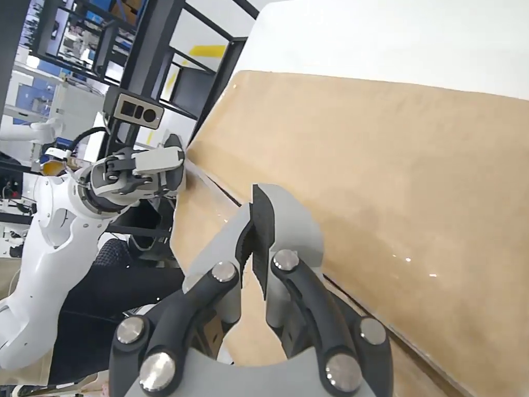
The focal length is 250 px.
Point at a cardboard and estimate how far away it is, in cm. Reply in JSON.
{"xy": [457, 210], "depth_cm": 11.3}
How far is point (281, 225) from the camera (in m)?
0.10
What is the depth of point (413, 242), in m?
0.12
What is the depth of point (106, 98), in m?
0.30
